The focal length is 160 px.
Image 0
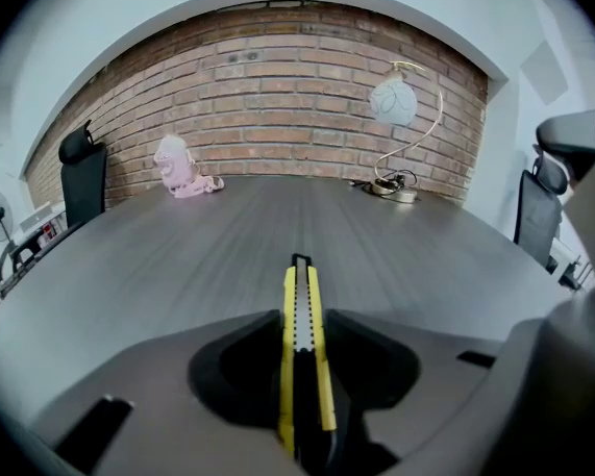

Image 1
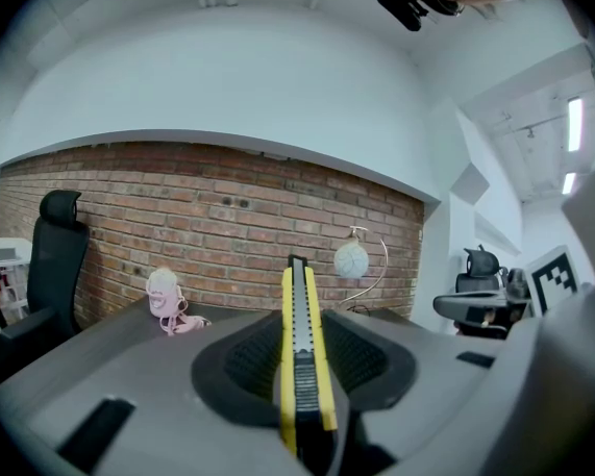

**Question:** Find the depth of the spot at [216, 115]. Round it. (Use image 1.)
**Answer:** 45 centimeters

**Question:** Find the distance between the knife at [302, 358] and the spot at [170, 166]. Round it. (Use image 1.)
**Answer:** 82 centimeters

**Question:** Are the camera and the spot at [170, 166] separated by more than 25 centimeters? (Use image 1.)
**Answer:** yes

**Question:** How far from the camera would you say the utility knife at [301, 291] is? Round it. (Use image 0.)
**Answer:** 12 centimeters

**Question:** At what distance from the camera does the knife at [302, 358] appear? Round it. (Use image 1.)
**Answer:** 9 centimeters

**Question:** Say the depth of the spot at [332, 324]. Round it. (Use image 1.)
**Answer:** 9 centimeters

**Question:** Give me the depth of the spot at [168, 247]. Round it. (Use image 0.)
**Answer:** 18 centimeters

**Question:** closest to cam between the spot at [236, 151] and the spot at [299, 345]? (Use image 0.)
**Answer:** the spot at [299, 345]

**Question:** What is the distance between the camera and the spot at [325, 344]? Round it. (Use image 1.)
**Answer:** 10 centimeters

